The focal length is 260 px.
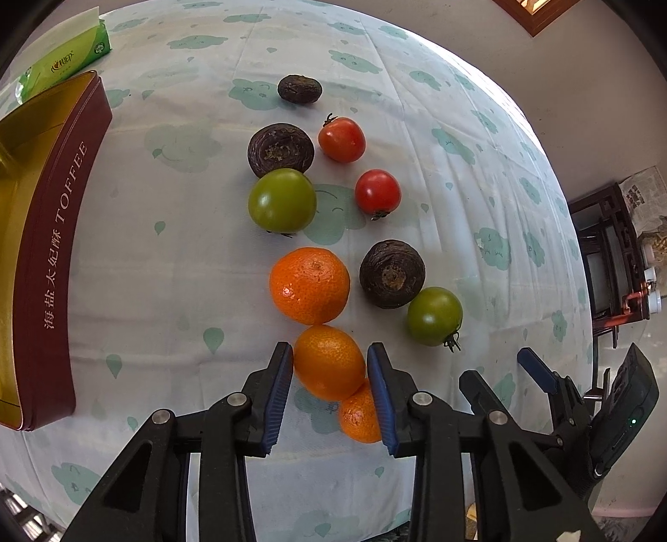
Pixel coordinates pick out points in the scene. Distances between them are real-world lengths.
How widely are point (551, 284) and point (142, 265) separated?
44.0 cm

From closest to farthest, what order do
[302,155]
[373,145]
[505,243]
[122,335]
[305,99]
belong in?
[122,335]
[302,155]
[305,99]
[373,145]
[505,243]

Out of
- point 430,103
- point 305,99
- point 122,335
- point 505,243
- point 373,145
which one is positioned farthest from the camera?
point 430,103

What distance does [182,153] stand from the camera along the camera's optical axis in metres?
0.143

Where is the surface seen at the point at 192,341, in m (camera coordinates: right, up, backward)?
(-0.075, -0.037, -0.120)

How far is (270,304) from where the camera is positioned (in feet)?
0.461

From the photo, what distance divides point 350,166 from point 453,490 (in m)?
0.197

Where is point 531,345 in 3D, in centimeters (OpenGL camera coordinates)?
(22.2, -7.9, -22.0)

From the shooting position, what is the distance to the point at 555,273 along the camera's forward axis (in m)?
0.281

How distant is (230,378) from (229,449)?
0.076m

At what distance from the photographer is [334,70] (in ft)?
0.722

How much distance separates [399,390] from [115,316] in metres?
0.148

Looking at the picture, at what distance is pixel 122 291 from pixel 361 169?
18.4 centimetres

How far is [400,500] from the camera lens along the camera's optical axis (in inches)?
5.17

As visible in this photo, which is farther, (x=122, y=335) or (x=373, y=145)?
(x=373, y=145)

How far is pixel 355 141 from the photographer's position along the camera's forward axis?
16.4 centimetres

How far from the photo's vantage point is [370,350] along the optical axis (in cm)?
11.1

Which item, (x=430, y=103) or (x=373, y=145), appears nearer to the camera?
(x=373, y=145)

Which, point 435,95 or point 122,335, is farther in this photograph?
point 435,95

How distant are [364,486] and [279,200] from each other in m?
0.183

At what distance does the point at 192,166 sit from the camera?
5.68 inches

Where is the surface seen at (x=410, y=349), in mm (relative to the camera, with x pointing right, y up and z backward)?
(51, -52, -163)

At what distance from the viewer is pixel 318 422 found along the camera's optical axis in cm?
13.2
